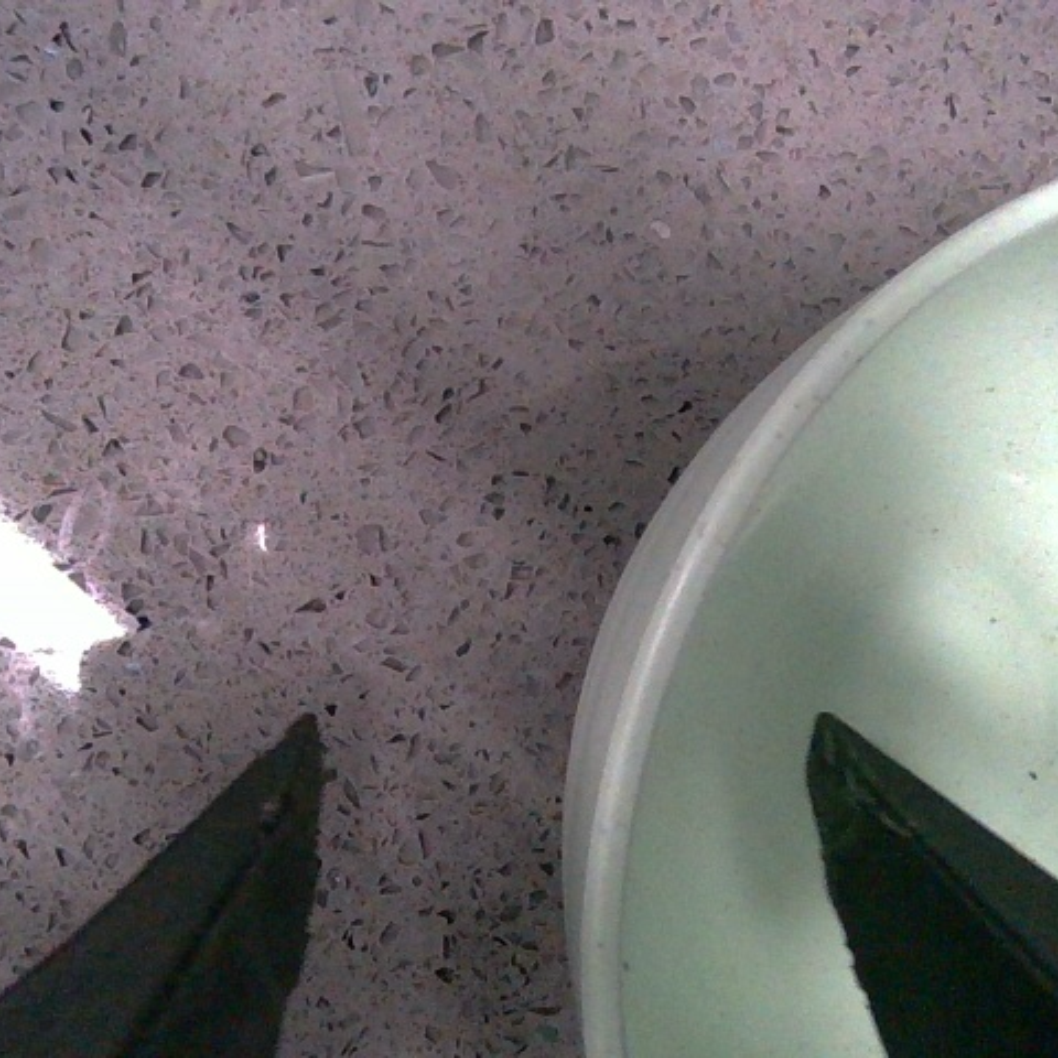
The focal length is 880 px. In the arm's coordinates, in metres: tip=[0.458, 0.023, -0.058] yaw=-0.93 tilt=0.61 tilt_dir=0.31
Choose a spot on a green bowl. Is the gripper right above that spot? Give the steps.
Green bowl: at (940, 574)
Spot straight below the gripper: (496, 709)
Gap right in the picture ≈ 0.066 m
Gap up in the picture ≈ 0.020 m
Picture right, in the arm's axes = (cos(yaw), sin(yaw)) = (cos(-0.93), sin(-0.93)) = (0.598, -0.802)
Picture up, in the arm's axes = (-sin(yaw), cos(yaw)) = (0.802, 0.598)
Move = gap right * picture right + gap up * picture up = 0.066 * (0.598, -0.802) + 0.020 * (0.802, 0.598) = (0.056, -0.041) m
New position = tip + move = (0.458, 0.023) + (0.056, -0.041) = (0.514, -0.018) m
Length of the move = sqrt(0.056^2 + (-0.041)^2) = 0.069 m
Lined up (within 0.02 m)? 0.069 >= 0.02, so no
